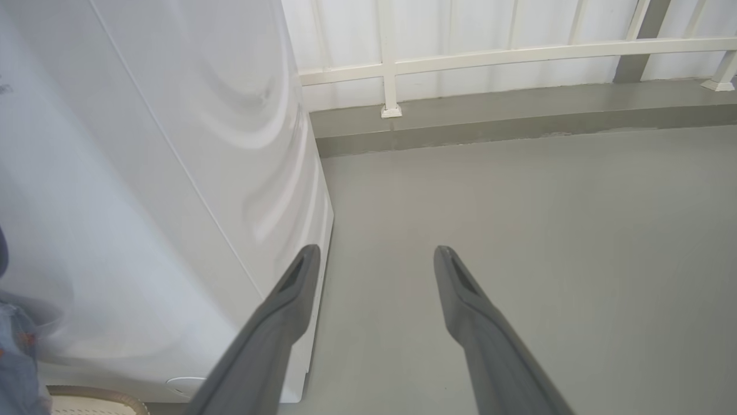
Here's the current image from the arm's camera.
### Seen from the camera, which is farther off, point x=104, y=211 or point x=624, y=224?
point x=624, y=224

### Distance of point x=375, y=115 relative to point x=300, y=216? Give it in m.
approx. 0.674 m

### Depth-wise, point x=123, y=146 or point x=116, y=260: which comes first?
point x=123, y=146

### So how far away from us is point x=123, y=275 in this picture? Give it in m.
approx. 0.207 m

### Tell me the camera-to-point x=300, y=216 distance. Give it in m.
approx. 0.462 m

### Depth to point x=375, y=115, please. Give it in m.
approx. 1.034 m

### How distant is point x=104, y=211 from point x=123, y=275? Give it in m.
approx. 0.064 m

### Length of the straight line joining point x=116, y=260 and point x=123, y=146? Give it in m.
approx. 0.088 m

